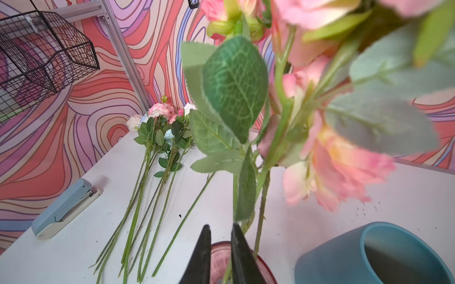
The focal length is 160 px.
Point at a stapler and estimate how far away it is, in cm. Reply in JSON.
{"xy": [66, 208], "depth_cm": 41.9}
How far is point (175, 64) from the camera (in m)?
0.60
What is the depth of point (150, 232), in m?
0.40
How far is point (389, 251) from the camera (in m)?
0.19
